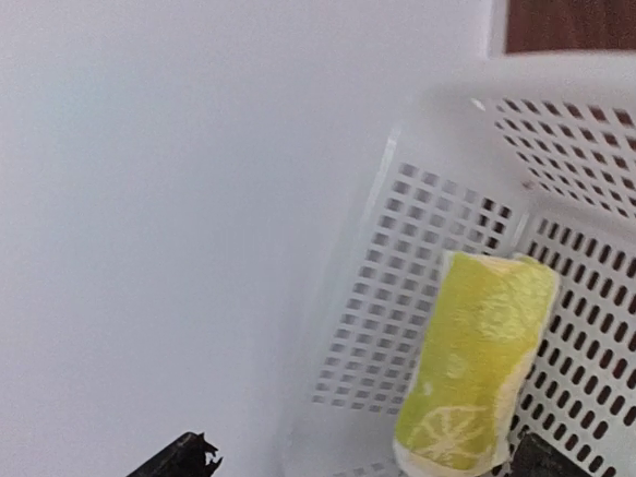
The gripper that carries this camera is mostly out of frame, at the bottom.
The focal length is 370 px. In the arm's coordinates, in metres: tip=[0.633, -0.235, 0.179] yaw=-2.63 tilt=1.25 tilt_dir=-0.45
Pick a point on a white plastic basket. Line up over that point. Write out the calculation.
White plastic basket: pixel (555, 158)
Going straight down, the gripper lands at: (586, 433)
Offset right in the picture ~ 0.043 m, ignoring height (the point only appears left of the landing spot because of the viewpoint)
Offset up in the picture ~ 0.119 m
Picture right, in the arm's axes = (cos(yaw), sin(yaw)) = (cos(-2.63), sin(-2.63)) = (-0.872, -0.490)
Picture up, in the arm's axes = (-sin(yaw), cos(yaw)) = (0.490, -0.872)
Move = offset right * picture right + offset up * picture up = 0.043 * (-0.872, -0.490) + 0.119 * (0.490, -0.872) = (0.021, -0.125) m
New position = tip + move = (0.633, -0.235) + (0.021, -0.125) = (0.654, -0.360) m
Distance to move = sqrt(0.021**2 + (-0.125)**2) = 0.127 m
Already lined up (within 0.02 m)? 0.127 >= 0.02, so no
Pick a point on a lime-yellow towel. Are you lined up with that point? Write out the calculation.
Lime-yellow towel: pixel (494, 302)
Going straight down, the gripper lands at: (586, 433)
Offset right in the picture ~ -0.008 m
Offset up in the picture ~ 0.067 m
Picture right, in the arm's axes = (cos(yaw), sin(yaw)) = (cos(-2.63), sin(-2.63)) = (-0.872, -0.490)
Picture up, in the arm's axes = (-sin(yaw), cos(yaw)) = (0.490, -0.872)
Move = offset right * picture right + offset up * picture up = -0.008 * (-0.872, -0.490) + 0.067 * (0.490, -0.872) = (0.040, -0.055) m
New position = tip + move = (0.633, -0.235) + (0.040, -0.055) = (0.673, -0.290) m
Distance to move = sqrt(0.040**2 + (-0.055)**2) = 0.068 m
Lined up (within 0.02 m)? 0.068 >= 0.02, so no
